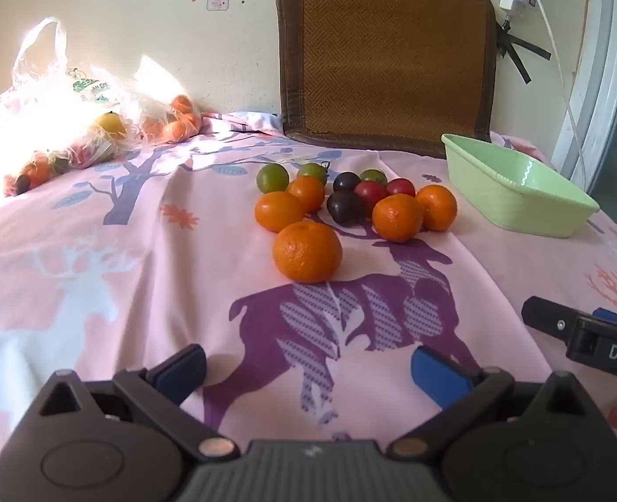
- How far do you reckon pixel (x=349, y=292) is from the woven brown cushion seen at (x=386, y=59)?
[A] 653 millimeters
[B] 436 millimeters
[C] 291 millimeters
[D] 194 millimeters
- [B]
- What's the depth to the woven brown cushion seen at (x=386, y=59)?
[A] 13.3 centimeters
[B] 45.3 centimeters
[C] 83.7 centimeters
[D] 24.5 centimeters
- [B]
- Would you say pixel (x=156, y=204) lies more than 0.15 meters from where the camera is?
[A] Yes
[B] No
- [A]
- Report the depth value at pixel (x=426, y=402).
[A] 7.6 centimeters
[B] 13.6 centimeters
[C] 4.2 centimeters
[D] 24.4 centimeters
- [B]
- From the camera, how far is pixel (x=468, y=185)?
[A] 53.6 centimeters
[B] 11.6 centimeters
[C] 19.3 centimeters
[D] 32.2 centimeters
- [D]
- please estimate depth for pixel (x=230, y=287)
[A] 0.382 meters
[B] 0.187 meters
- [B]
